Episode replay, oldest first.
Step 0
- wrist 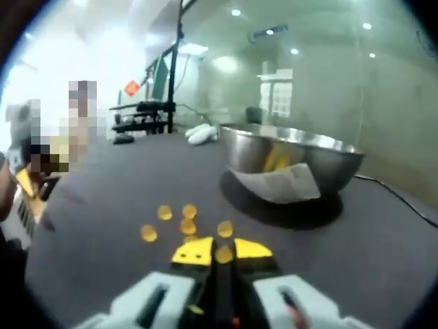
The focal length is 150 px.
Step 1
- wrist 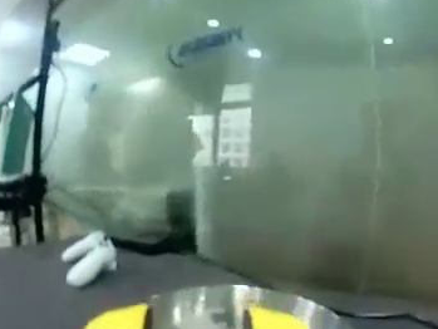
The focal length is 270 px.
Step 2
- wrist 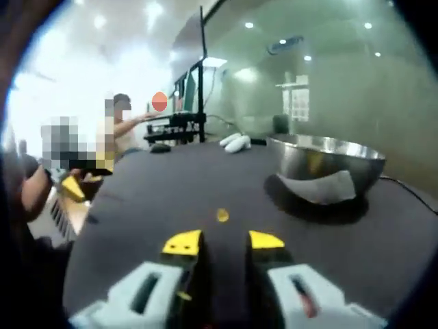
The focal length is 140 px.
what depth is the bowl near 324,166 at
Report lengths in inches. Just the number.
4.5

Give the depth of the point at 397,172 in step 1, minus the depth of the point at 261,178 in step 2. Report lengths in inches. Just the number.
3.3

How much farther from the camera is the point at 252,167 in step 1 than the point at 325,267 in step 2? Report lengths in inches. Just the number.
18.5

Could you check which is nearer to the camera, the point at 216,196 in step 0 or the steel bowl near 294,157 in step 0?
steel bowl near 294,157 in step 0

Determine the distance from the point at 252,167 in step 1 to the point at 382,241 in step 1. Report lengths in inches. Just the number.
11.8

